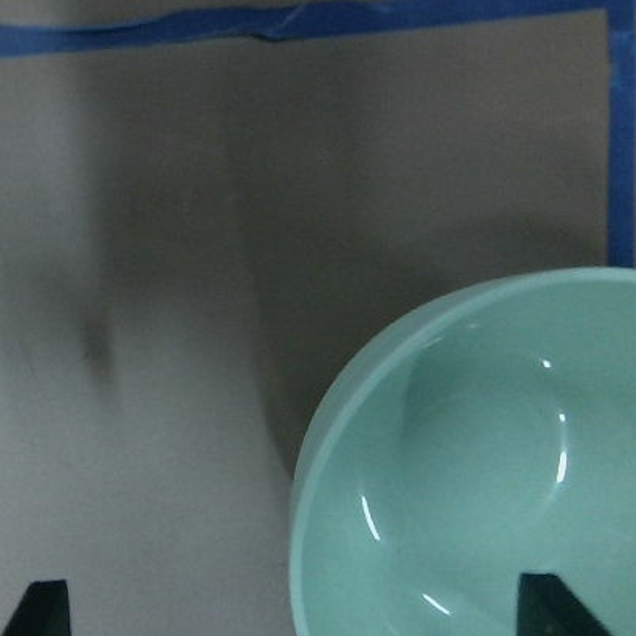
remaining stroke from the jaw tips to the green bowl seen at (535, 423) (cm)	7.0
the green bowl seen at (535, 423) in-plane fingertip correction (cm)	right 8.1, then up 2.1
